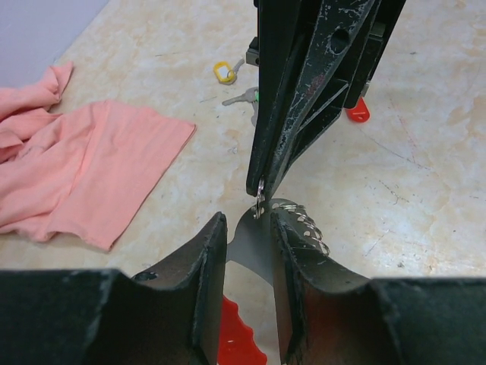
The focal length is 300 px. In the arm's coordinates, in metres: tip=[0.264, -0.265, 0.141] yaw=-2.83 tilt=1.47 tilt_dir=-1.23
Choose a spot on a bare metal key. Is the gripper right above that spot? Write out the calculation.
Bare metal key: at (248, 96)
Spot straight below the gripper: (293, 286)
Gap right in the picture ≈ -0.037 m
Gap up in the picture ≈ 0.238 m
Picture right, in the arm's axes = (cos(yaw), sin(yaw)) = (cos(-2.83), sin(-2.83)) = (-0.952, -0.307)
Picture up, in the arm's axes = (-sin(yaw), cos(yaw)) = (0.307, -0.952)
Move = gap right × picture right + gap up × picture up = -0.037 × (-0.952, -0.307) + 0.238 × (0.307, -0.952) = (0.108, -0.215) m
Goal = tip + move = (0.264, -0.265) + (0.108, -0.215) = (0.372, -0.480) m
Distance to move = √(0.108² + (-0.215)²) = 0.241 m
Lined up (within 0.02 m)? 0.241 ≥ 0.02, so no
